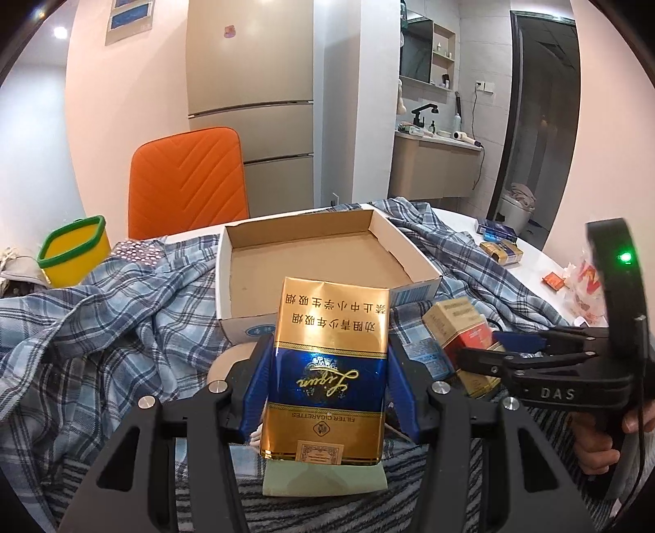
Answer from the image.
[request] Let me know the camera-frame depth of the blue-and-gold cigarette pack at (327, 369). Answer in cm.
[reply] 10.2
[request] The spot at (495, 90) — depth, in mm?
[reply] 1206
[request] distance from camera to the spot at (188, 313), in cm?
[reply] 26.5
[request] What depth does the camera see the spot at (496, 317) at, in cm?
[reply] 25.2
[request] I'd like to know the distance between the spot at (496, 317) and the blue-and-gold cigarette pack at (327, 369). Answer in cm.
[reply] 25.6
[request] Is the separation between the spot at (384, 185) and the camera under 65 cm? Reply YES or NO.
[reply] NO
